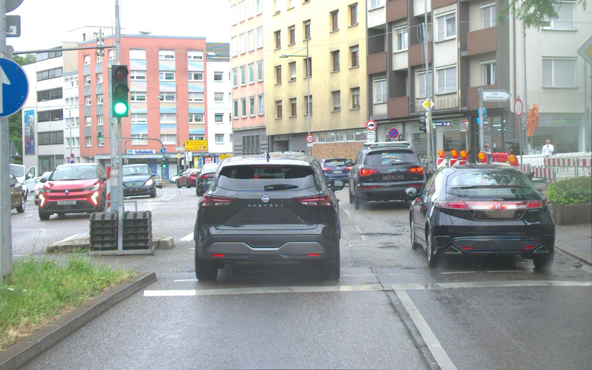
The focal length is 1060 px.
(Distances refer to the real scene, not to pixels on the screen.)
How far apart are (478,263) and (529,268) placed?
1002 mm

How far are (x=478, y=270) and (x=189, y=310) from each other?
5004 millimetres

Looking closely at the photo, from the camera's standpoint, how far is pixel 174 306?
36.3 ft

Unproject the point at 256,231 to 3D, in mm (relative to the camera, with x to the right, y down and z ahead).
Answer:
(-437, 586, 12422)

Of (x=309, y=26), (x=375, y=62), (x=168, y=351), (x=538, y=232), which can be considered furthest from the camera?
(x=309, y=26)

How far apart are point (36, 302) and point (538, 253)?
703 centimetres

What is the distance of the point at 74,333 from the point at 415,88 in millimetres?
57309

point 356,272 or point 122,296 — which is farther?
point 356,272

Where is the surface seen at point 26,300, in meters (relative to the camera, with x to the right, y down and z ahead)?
(-2.39, 1.05, 9.43)

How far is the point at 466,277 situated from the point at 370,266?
1752 mm

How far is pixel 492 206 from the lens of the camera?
14189 millimetres

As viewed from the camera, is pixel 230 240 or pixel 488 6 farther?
pixel 488 6

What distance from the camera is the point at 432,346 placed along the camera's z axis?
873 centimetres

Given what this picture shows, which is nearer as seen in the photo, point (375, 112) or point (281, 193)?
point (281, 193)

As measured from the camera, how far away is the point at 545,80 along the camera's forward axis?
53377mm

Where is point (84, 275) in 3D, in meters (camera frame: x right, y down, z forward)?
(-2.31, 1.03, 11.67)

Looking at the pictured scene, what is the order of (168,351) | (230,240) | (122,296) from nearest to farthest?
1. (168,351)
2. (122,296)
3. (230,240)

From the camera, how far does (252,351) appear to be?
8.64 metres

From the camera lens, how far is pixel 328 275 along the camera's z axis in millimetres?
12470

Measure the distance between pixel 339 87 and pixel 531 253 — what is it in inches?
2388

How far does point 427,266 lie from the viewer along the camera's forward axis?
15.1 metres

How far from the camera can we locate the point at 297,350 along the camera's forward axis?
858cm

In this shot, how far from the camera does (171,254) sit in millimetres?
16979
